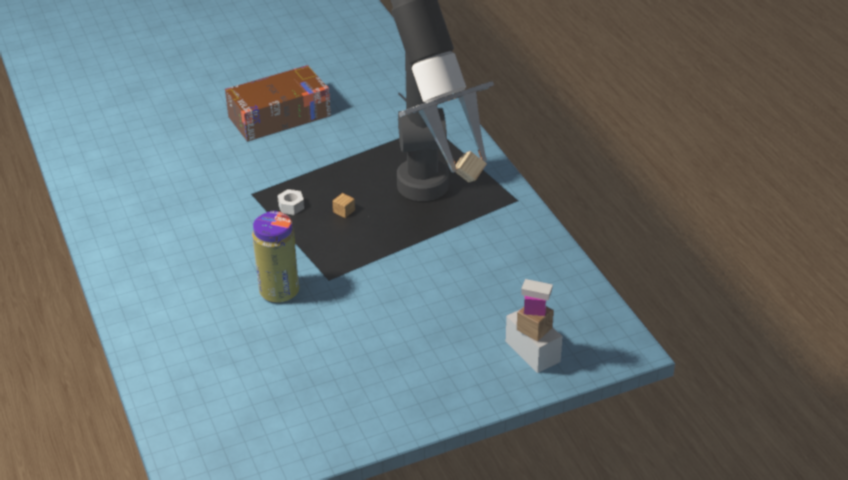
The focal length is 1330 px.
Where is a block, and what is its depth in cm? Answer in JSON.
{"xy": [536, 289], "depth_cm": 189.3}
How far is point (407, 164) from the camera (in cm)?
226.9
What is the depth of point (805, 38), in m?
4.469
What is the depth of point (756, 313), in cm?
343.1
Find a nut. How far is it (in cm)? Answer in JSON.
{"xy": [291, 202], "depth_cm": 223.8}
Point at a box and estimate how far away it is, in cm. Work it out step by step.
Pixel: (277, 103)
Edge pixels: (228, 117), (328, 88)
Apparent span = sqrt((328 - 228)**2 + (117 - 88)**2) = 104 px
Physical span ~ 19.1 cm
Distance = focal length * physical span / apparent span = 1330 * 19.1 / 104 = 244.3 cm
